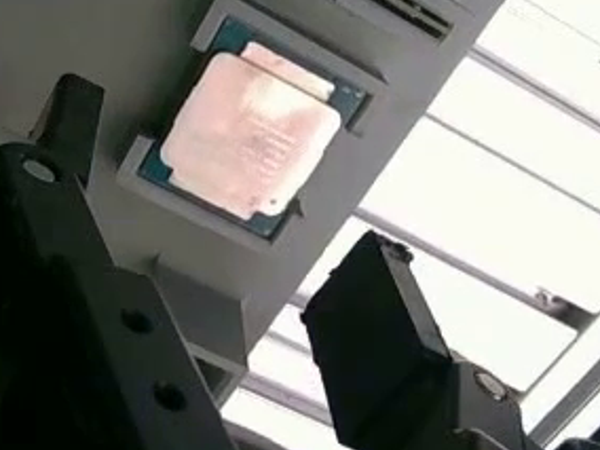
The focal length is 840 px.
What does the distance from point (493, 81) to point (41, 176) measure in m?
0.193

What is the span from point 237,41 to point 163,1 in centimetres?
2.5

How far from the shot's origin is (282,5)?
0.798 feet

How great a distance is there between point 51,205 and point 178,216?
0.169 m

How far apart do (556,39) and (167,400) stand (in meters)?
0.221

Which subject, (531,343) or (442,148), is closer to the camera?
(442,148)

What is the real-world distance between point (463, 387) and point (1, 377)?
6.5 centimetres

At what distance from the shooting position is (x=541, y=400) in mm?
332

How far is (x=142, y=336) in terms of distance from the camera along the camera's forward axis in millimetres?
83

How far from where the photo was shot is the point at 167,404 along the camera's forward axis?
7.9 cm

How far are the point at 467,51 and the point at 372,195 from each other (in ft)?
0.178

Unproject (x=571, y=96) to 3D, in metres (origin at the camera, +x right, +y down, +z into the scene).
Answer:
(0.084, -0.040, 0.278)

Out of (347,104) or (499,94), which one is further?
(499,94)

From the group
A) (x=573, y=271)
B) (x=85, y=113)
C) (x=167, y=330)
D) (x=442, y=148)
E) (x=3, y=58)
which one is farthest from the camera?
(x=573, y=271)

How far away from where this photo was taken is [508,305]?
310 millimetres

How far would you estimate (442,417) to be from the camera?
0.116 meters

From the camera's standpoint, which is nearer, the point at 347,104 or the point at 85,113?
the point at 85,113

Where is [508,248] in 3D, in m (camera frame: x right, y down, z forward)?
(0.070, 0.008, 0.299)

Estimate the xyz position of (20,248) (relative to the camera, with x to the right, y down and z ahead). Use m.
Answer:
(-0.032, 0.003, 0.092)

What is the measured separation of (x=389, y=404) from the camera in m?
0.129

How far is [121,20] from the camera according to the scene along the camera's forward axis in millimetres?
238

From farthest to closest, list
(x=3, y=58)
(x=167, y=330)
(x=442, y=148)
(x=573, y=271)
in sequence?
(x=573, y=271), (x=442, y=148), (x=3, y=58), (x=167, y=330)

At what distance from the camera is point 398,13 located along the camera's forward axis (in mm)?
228
